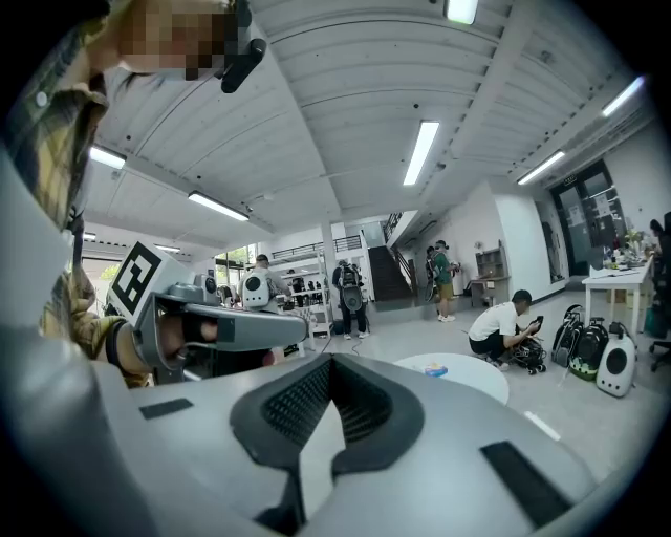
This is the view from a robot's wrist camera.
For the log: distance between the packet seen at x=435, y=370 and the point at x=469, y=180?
~4.00 m
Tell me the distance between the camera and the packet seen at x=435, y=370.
~0.51 m
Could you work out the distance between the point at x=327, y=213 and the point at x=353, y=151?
~1.89 m
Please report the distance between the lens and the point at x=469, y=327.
~2.19 m
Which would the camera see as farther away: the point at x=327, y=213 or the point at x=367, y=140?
the point at x=327, y=213
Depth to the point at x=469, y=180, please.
~2.52 m
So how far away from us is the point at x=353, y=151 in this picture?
~1.91 m
